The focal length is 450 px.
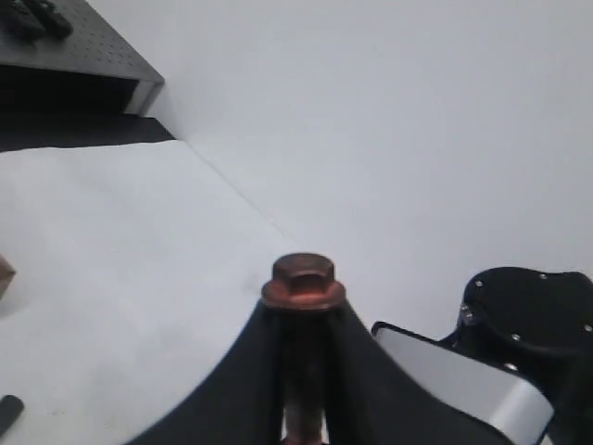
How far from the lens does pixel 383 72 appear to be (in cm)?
62.8

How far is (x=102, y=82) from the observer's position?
69.4cm

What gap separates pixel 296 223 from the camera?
0.744 m

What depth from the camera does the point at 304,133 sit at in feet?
2.304

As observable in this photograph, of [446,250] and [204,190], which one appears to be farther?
[204,190]

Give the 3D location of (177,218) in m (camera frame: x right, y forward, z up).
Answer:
(-0.163, 0.656, -0.018)

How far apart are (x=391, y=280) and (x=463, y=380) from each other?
528 millimetres

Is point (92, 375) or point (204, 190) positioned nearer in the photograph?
point (92, 375)

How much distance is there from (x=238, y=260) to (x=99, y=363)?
0.282 meters

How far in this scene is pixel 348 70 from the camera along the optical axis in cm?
65.0

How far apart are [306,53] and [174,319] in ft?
1.369

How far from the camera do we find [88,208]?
0.555 metres

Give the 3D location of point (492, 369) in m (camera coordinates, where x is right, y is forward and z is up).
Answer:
(0.076, 0.173, -0.062)

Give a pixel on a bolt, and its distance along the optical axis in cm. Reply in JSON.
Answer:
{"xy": [303, 283], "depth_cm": 10.2}

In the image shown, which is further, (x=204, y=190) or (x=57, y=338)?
(x=204, y=190)

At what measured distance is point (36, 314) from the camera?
0.413 m

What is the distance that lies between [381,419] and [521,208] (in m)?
0.595

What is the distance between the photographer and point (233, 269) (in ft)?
2.137
